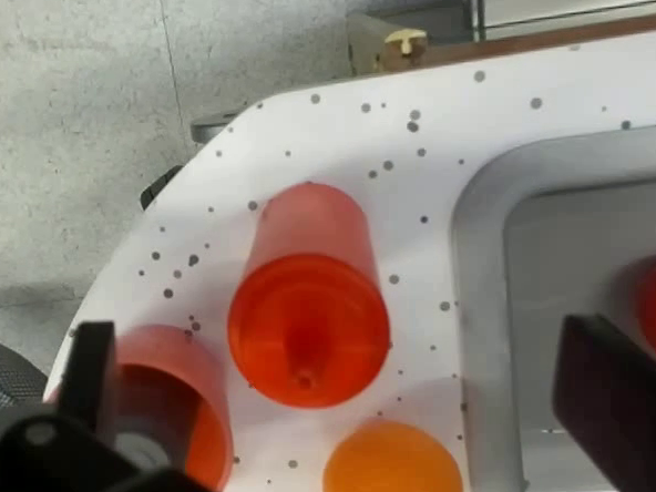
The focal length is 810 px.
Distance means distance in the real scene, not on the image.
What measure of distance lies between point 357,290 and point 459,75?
0.098 m

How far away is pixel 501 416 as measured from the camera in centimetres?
27.2

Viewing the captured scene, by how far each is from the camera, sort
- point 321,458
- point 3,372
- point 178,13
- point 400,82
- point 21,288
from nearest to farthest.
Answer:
point 400,82 → point 321,458 → point 3,372 → point 178,13 → point 21,288

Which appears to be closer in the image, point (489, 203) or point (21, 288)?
point (489, 203)

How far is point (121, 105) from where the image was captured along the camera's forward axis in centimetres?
81.2

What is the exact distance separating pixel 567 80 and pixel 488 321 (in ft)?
0.246

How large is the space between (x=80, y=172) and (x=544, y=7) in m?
0.590

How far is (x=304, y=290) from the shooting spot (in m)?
0.167

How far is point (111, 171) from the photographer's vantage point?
2.728 feet

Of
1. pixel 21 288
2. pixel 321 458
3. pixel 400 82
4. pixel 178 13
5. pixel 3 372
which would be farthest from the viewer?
pixel 21 288

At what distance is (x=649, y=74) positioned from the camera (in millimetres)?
240

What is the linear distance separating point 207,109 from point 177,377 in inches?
24.20

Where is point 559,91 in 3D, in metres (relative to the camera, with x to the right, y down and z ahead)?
(0.064, -0.043, 0.242)

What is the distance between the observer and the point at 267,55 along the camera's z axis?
0.796m

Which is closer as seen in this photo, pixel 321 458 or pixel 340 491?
pixel 340 491

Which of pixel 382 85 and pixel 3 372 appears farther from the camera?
pixel 3 372

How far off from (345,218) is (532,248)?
13.4 cm

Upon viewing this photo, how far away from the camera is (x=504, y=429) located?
0.273 metres

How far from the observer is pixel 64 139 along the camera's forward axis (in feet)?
2.697

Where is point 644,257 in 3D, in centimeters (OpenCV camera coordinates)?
(11.7, 0.5, 32.9)

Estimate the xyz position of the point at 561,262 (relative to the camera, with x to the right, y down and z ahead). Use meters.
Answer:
(0.088, 0.006, 0.329)

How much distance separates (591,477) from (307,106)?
206 millimetres

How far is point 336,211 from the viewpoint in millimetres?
219
